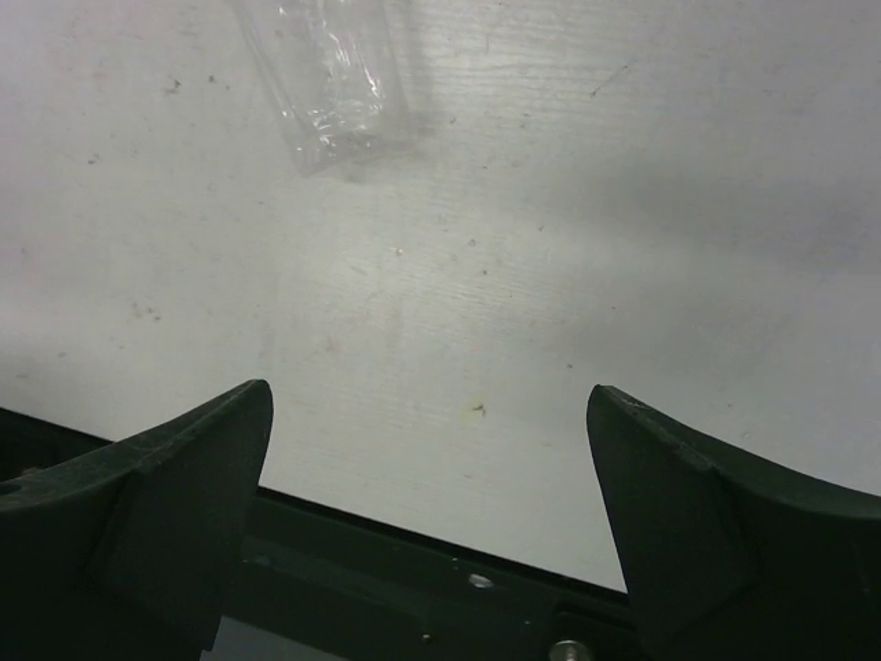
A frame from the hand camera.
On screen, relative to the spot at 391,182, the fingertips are lower.
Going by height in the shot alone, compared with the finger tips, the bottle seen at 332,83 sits higher.
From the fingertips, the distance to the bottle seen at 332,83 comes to 21.6 cm.
